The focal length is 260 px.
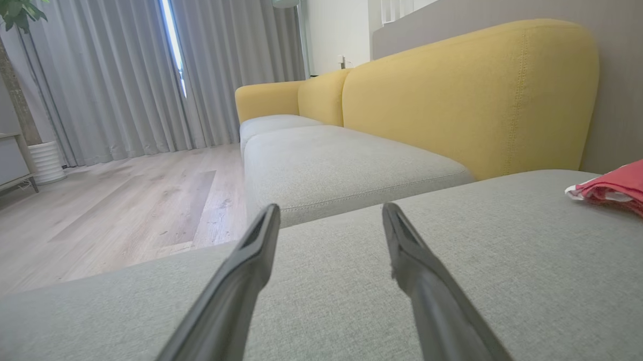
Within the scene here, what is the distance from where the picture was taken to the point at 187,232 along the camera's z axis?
1202 millimetres

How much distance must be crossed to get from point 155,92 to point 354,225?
3544mm

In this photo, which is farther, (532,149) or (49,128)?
(49,128)

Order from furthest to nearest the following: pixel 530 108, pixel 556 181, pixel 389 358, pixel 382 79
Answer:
pixel 382 79 → pixel 530 108 → pixel 556 181 → pixel 389 358

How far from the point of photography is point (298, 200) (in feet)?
1.80

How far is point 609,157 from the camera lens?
643 mm

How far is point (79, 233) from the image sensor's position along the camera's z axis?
1.29m

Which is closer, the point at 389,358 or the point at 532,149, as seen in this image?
the point at 389,358

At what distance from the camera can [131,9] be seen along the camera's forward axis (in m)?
2.83

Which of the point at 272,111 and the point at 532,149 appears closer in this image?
the point at 532,149

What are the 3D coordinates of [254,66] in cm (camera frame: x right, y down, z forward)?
(-82.7, -142.1, 332.0)

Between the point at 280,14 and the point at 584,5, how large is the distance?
10.718ft

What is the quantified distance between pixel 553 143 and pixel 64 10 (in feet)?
13.67

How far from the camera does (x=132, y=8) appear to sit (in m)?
2.83

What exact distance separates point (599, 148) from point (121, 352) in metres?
1.04

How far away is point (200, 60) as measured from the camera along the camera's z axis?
10.296ft

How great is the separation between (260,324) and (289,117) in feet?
7.28

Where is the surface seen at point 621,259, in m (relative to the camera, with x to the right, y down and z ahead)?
(0.271, 0.071, 0.212)

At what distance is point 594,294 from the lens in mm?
181

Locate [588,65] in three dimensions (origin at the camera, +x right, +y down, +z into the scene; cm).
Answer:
(64.3, -28.1, 59.0)

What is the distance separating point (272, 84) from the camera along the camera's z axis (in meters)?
2.68

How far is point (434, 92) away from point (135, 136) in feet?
11.48

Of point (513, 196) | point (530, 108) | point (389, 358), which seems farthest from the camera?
point (530, 108)
